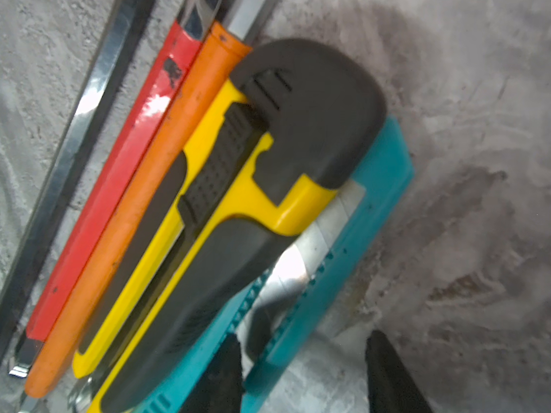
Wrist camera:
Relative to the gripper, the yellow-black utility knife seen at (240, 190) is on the left.
